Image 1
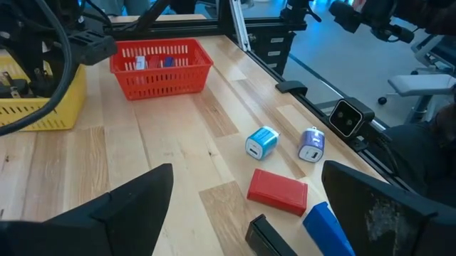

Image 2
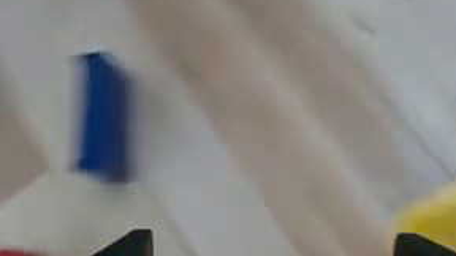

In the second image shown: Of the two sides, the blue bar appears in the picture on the left.
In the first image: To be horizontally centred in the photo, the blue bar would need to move left.
